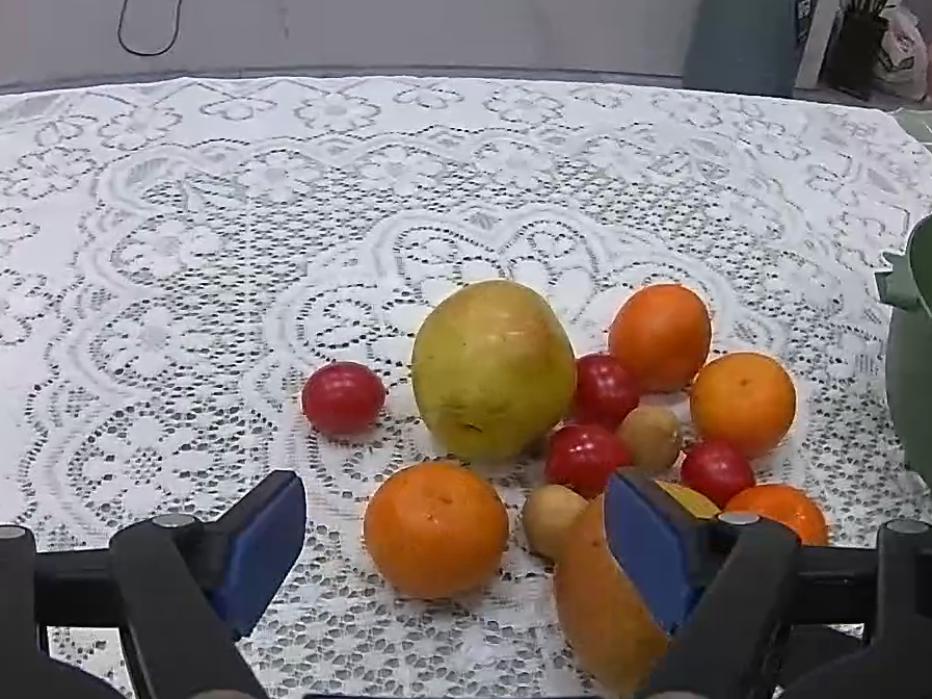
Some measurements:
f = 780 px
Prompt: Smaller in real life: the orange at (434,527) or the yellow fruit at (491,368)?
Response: orange

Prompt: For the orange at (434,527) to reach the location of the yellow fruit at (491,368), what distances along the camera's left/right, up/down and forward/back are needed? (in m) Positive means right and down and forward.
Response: [0.019, -0.047, 0.034]

